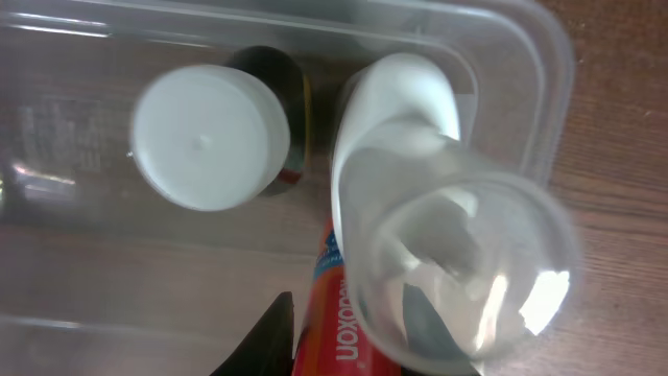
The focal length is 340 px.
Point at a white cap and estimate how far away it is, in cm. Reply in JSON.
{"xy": [210, 134], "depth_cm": 6.7}
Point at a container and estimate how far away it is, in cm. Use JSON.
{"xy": [142, 281], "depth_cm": 20.9}
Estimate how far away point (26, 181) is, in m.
0.19
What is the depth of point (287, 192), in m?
0.19
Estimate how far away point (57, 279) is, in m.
0.21
